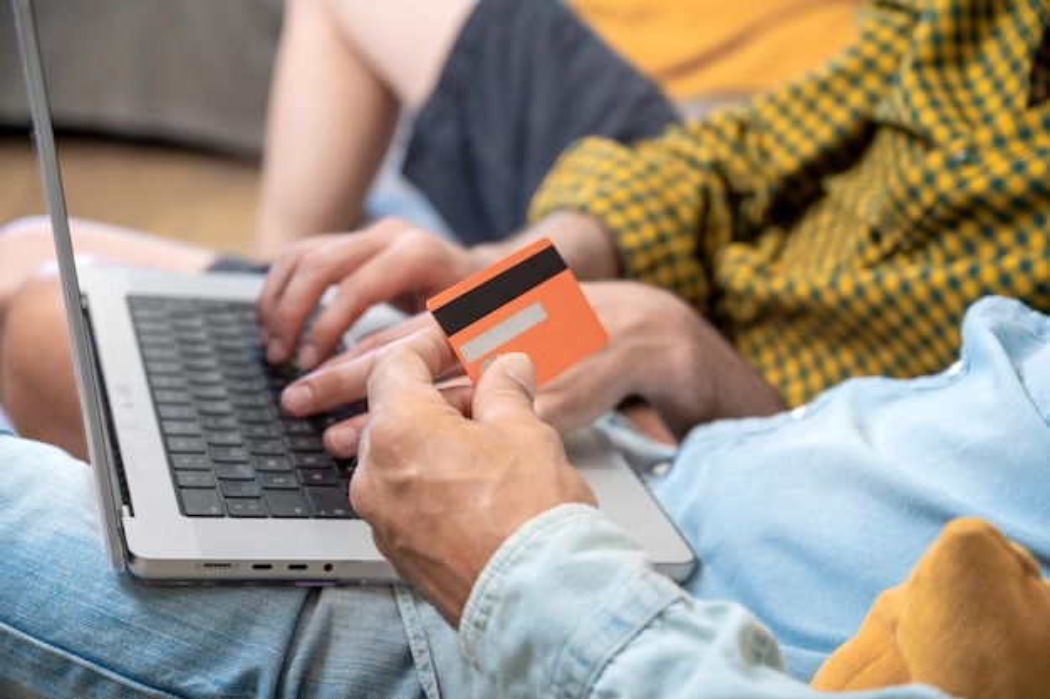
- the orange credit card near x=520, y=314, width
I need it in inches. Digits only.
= 3.3
